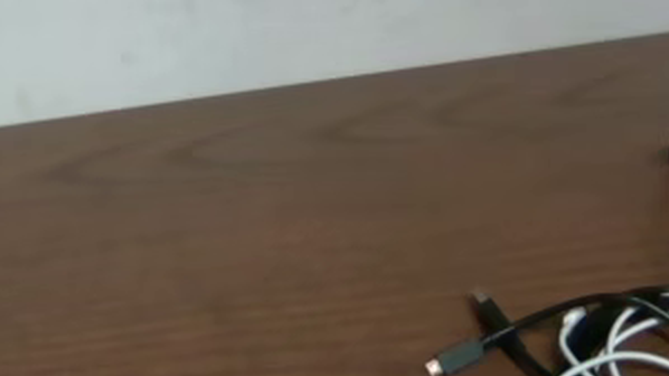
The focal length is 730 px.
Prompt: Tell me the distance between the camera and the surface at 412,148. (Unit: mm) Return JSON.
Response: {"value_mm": 522}

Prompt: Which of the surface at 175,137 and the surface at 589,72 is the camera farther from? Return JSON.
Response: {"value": "surface at 589,72"}

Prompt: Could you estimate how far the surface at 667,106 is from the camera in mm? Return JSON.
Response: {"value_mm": 574}

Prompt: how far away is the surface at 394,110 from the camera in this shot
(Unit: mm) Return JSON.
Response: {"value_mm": 574}

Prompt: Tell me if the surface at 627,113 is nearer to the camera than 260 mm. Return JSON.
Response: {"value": false}

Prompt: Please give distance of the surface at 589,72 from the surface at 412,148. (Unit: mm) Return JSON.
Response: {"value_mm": 206}

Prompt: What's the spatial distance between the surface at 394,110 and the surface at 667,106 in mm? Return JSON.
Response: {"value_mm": 205}

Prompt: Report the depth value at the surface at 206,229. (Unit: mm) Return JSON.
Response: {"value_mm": 437}

